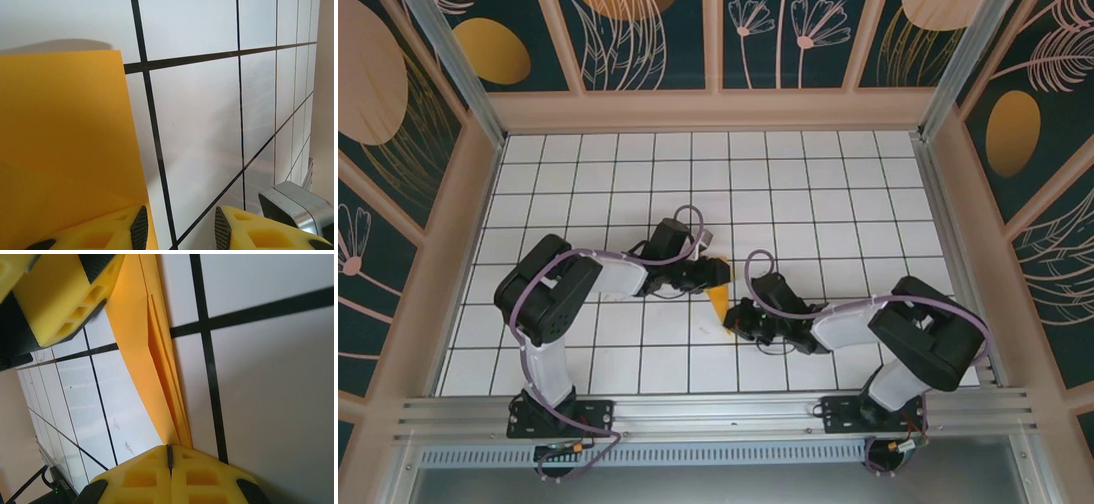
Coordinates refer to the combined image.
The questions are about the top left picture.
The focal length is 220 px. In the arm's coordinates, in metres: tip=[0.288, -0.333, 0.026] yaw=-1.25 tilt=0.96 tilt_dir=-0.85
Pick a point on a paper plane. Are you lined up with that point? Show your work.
Paper plane: pixel (61, 139)
Where the gripper would land if lowered straight down: (147, 203)
Offset right in the picture ≈ -0.040 m
Offset up in the picture ≈ 0.036 m
Picture right, in the arm's axes = (cos(yaw), sin(yaw)) = (cos(-1.25), sin(-1.25)) = (0.315, -0.949)
Picture up, in the arm's axes = (-sin(yaw), cos(yaw)) = (0.949, 0.315)
Move = offset right × picture right + offset up × picture up = -0.040 × (0.315, -0.949) + 0.036 × (0.949, 0.315) = (0.022, 0.049) m
New position = tip + move = (0.288, -0.333) + (0.022, 0.049) = (0.310, -0.284) m
Distance to move = √(0.022² + 0.049²) = 0.054 m
Lined up (within 0.02 m)? 0.054 ≥ 0.02, so no
